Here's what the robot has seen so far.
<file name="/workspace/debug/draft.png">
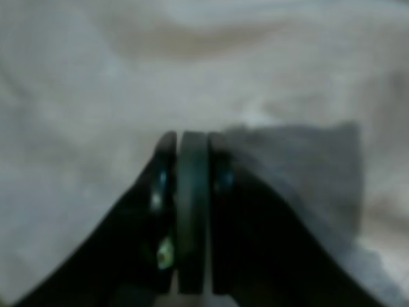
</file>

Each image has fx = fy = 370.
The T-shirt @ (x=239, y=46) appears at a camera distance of 12.8 cm.
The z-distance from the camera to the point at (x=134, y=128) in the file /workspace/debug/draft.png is 14.8 cm.
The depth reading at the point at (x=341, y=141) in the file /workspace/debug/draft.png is 11.5 cm.
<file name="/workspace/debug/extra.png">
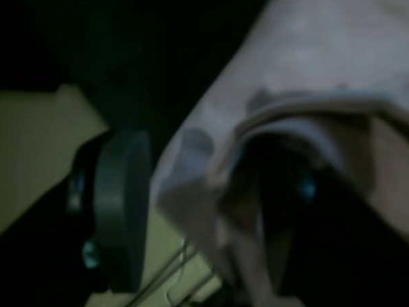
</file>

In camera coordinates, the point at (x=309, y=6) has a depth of 14.1 cm.
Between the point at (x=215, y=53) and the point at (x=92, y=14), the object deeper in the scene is the point at (x=92, y=14).
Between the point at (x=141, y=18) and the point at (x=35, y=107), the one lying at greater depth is the point at (x=35, y=107).
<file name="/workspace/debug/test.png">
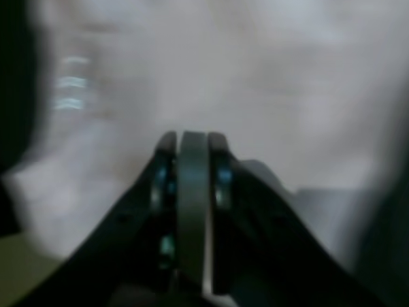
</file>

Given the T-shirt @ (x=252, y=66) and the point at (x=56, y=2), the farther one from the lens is the point at (x=56, y=2).
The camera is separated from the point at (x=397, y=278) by 18.1 cm.
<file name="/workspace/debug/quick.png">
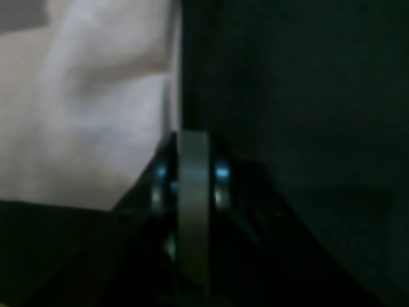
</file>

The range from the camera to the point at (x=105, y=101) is 18.6 cm.
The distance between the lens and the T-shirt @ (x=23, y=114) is 20.2 cm.
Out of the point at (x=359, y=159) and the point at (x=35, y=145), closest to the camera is the point at (x=359, y=159).
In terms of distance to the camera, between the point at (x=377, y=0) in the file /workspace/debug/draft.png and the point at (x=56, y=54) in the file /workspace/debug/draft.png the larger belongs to the point at (x=56, y=54) in the file /workspace/debug/draft.png.
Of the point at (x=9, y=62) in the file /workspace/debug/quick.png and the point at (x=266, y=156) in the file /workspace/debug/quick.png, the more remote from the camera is the point at (x=9, y=62) in the file /workspace/debug/quick.png.
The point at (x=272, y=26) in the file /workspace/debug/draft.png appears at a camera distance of 12.2 cm.
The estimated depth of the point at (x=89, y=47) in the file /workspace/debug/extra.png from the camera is 23.9 cm.
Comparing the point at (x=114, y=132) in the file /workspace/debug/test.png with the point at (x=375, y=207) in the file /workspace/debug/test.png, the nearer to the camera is the point at (x=375, y=207) in the file /workspace/debug/test.png.
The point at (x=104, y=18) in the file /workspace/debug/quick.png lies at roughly 17.9 cm from the camera.
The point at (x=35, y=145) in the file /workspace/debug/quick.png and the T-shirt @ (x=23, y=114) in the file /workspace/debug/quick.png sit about 1.8 cm from each other.
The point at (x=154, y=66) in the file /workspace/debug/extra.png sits 21.4 cm from the camera.
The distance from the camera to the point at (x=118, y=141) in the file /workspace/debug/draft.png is 15.2 cm.
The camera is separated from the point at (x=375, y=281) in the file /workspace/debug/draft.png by 11.3 cm.
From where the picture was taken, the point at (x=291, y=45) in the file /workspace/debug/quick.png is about 15.9 cm away.
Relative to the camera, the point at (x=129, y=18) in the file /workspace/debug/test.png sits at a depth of 24.5 cm.
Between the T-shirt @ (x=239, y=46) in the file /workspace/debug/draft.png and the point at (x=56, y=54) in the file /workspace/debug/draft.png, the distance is 8.2 cm.
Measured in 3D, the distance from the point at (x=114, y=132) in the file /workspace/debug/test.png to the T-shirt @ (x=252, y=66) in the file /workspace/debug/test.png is 10.7 cm.
